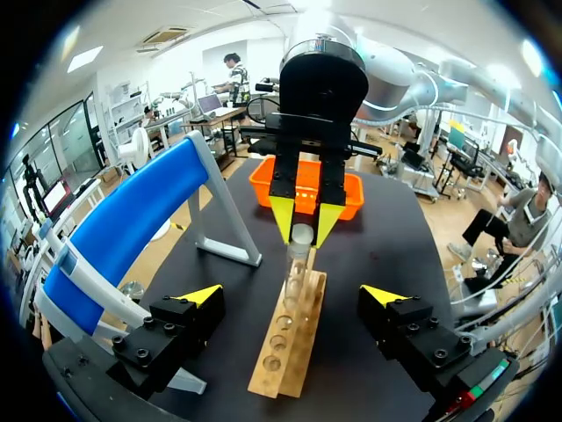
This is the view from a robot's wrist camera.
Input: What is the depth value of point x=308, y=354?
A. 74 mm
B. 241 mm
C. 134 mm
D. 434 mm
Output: B.
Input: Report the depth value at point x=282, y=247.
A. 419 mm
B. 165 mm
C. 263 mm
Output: A.
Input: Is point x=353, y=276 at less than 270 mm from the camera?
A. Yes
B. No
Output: B.
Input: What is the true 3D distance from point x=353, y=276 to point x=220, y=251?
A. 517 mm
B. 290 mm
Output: B.
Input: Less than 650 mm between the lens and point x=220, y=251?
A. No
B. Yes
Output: B.
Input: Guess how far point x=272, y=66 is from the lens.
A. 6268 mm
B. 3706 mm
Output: B.
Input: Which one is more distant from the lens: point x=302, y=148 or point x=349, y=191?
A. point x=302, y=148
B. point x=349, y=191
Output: B.
